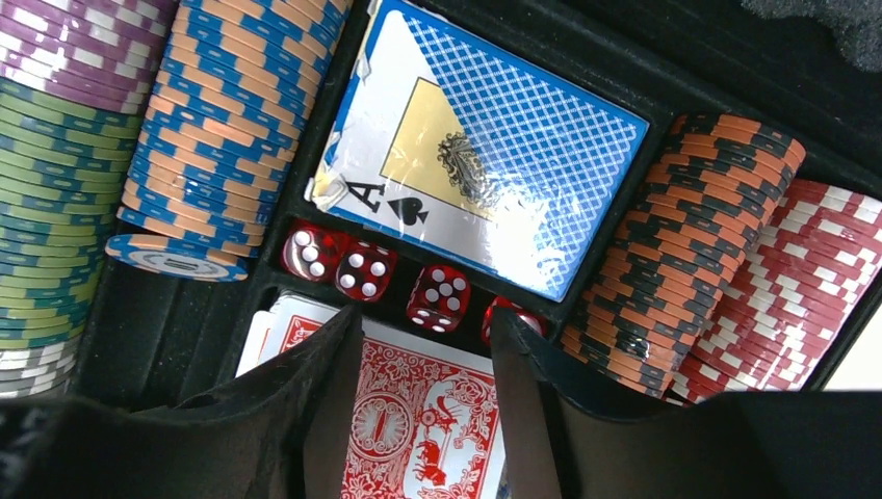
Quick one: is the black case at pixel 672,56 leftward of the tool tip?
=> No
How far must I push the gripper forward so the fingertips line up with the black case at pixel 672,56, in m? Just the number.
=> 0.040
